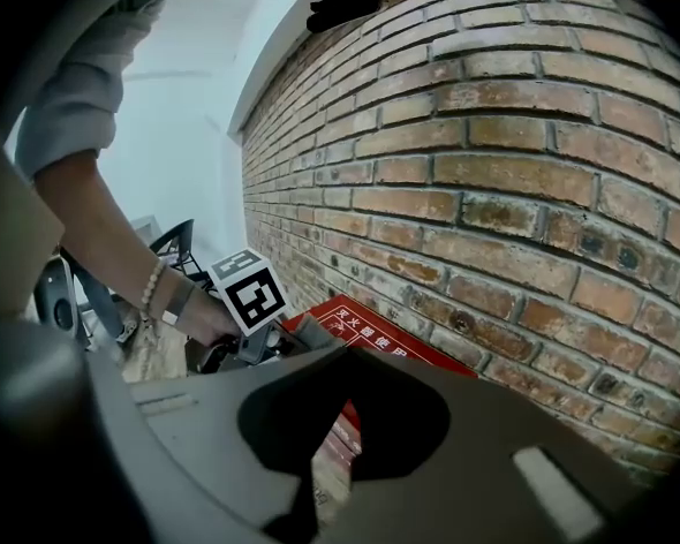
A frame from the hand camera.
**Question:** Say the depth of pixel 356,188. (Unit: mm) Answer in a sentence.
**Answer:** The z-distance from the camera to pixel 356,188 is 373 mm.

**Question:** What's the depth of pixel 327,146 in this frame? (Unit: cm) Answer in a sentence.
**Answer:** The distance between the lens and pixel 327,146 is 41.5 cm.

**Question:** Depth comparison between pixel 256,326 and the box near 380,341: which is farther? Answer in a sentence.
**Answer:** Of pixel 256,326 and the box near 380,341, the one with the larger depth is the box near 380,341.

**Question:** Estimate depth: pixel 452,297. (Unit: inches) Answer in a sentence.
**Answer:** Pixel 452,297 lies at roughly 10.2 in from the camera.

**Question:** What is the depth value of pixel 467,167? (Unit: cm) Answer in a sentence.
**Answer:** The camera sees pixel 467,167 at a depth of 19.0 cm.

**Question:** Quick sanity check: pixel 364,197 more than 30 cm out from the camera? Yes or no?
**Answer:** Yes.

